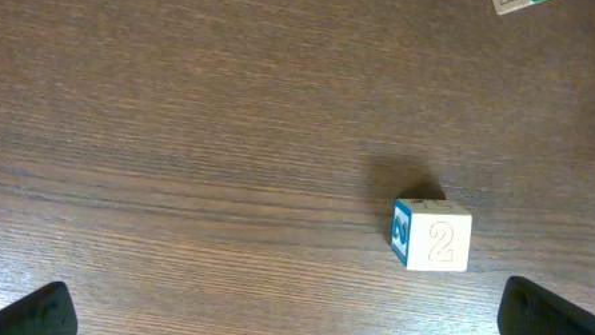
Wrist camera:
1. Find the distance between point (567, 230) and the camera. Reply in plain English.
From where the picture was taken, point (567, 230) is about 10 inches away.
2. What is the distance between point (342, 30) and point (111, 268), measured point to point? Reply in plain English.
The actual distance between point (342, 30) and point (111, 268) is close to 7 inches.
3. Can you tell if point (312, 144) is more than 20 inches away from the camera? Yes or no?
no
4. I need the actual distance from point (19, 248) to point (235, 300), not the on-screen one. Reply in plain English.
Point (235, 300) lies at a distance from point (19, 248) of about 5 inches.
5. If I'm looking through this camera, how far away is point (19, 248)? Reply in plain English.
From where the picture was taken, point (19, 248) is about 9 inches away.
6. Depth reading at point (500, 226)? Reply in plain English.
Point (500, 226) is at a depth of 10 inches.
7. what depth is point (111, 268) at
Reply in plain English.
The depth of point (111, 268) is 9 inches.
